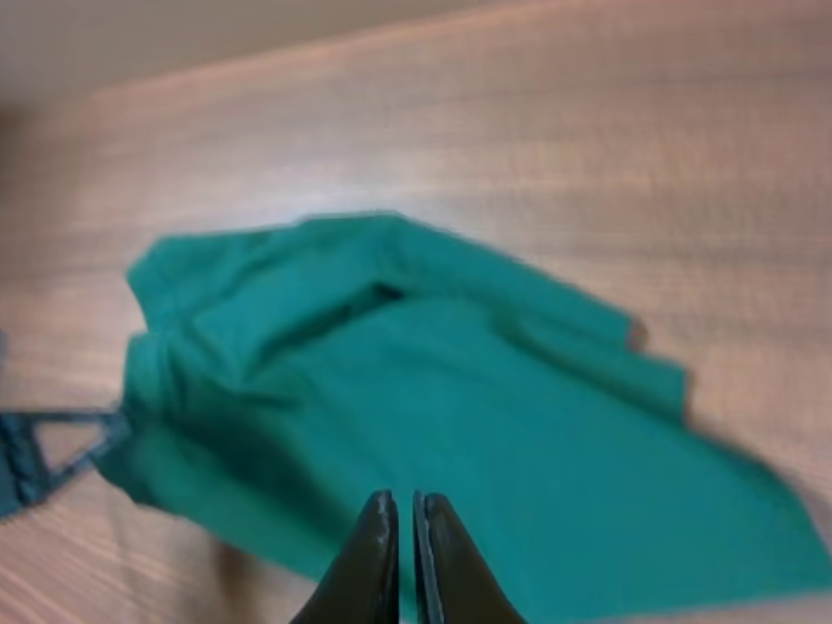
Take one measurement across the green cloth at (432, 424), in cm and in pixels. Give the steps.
Real size ≈ 54.8 cm
Edge pixels: (148, 326), (831, 561)
Size in the image = √((831 - 148)² + (561 - 326)²) = 722 px
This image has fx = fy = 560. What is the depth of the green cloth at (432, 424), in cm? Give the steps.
Depth = focal length × real size / size in the image = 560 × 54.8 / 722 = 42.5 cm
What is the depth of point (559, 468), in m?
0.35
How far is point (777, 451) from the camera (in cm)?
31.5
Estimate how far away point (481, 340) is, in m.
0.39
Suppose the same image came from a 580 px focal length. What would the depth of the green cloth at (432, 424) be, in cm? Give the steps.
Depth = focal length × real size / size in the image = 580 × 54.8 / 722 = 44.0 cm
